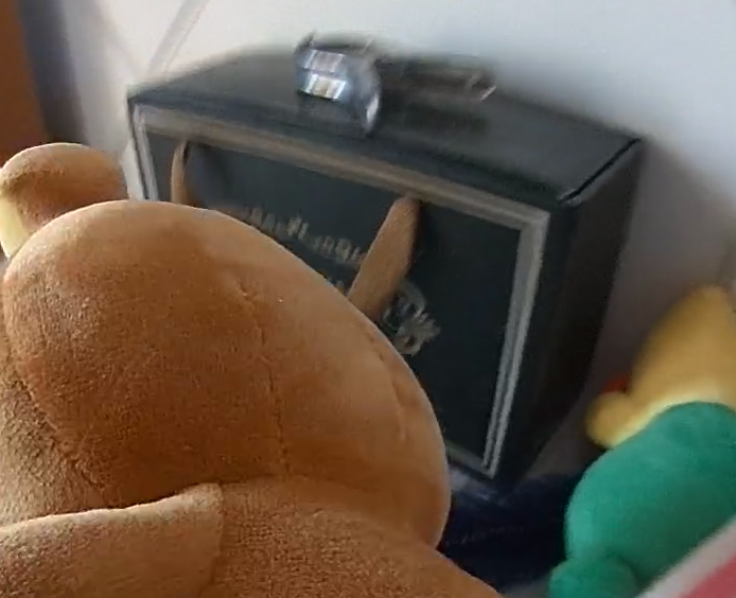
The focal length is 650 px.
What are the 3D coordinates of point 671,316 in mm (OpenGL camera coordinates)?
(159, -3, -321)

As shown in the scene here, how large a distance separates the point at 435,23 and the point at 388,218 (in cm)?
15.4

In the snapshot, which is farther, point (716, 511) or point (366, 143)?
point (366, 143)

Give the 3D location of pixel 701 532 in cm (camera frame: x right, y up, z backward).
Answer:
(13.1, -8.4, -21.9)

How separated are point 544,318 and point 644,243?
4.32 inches

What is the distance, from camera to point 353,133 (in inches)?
11.38

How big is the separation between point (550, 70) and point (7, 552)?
34.2 centimetres

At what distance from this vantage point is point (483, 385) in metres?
0.311

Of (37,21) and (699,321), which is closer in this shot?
(699,321)

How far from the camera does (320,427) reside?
104mm

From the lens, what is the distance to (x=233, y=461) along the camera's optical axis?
9.3 cm

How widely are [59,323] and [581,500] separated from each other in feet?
0.792

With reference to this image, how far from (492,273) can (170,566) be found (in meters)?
0.222

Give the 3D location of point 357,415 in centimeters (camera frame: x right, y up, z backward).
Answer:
(-0.2, -2.0, -10.9)

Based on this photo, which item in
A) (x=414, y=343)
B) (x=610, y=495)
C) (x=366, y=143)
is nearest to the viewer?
(x=610, y=495)

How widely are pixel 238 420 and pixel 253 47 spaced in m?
0.415

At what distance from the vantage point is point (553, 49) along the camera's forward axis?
1.070 ft

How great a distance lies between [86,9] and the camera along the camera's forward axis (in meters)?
0.539

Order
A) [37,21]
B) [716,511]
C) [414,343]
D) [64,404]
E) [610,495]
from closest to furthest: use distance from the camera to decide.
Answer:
1. [64,404]
2. [716,511]
3. [610,495]
4. [414,343]
5. [37,21]

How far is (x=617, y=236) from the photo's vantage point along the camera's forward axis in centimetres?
32.4

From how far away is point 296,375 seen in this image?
0.105 m

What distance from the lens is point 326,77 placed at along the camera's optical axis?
1.039 feet

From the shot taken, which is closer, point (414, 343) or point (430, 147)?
point (430, 147)
